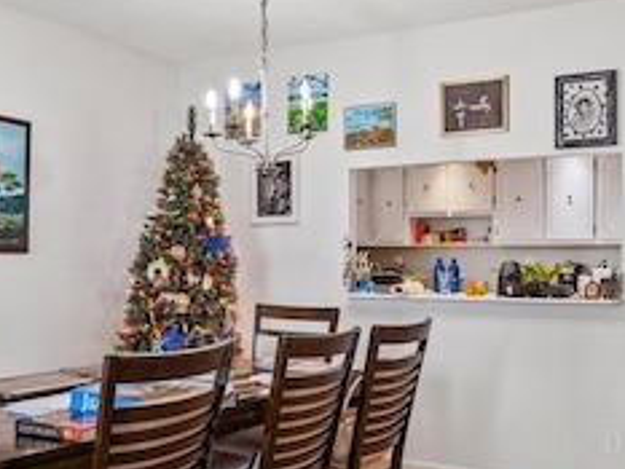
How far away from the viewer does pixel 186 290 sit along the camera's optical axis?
470cm

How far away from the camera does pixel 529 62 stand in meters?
4.42

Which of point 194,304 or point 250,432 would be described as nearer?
point 250,432

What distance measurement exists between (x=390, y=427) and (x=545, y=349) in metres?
1.55

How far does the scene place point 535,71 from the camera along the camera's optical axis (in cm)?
440

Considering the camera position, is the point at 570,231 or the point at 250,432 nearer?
the point at 250,432

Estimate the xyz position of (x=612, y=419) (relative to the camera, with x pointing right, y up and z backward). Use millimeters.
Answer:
(1511, -933, -4125)

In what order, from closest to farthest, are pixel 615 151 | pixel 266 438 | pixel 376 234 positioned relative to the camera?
pixel 266 438
pixel 615 151
pixel 376 234

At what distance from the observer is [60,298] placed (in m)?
4.71

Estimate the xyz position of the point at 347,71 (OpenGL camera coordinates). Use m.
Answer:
(0.21, 0.98, -4.97)

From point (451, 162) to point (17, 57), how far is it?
244 cm

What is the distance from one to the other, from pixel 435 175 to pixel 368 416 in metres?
2.50

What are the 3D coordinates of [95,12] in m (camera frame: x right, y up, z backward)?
(-1.18, 1.20, -4.52)

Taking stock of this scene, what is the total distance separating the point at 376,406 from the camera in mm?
2964

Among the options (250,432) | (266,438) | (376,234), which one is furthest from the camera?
(376,234)

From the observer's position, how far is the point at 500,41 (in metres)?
4.51

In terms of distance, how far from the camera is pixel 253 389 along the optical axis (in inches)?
112

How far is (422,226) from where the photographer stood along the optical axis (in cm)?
531

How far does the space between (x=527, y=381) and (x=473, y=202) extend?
48.1 inches

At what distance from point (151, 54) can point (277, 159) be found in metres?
1.24

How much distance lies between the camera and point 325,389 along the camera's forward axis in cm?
262

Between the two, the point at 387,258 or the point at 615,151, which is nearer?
the point at 615,151

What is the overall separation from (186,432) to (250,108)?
1.65 m
